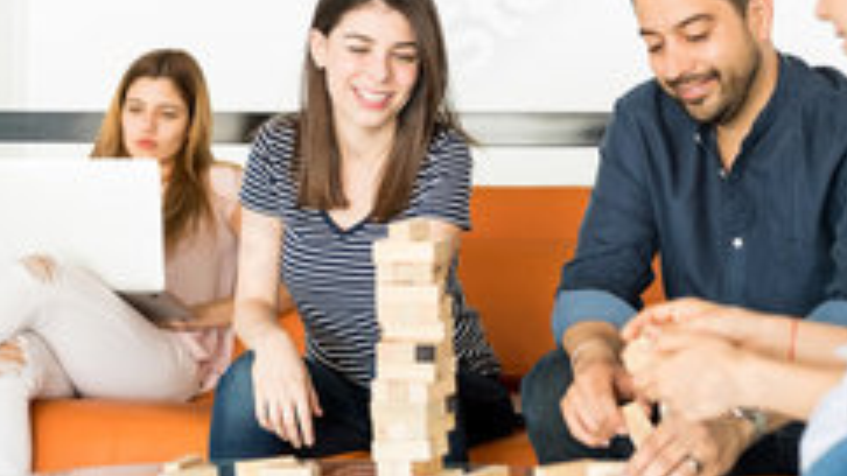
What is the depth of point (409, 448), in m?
1.762
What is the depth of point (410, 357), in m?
1.804
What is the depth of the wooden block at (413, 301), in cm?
180.7
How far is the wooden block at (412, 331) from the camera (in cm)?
180.5
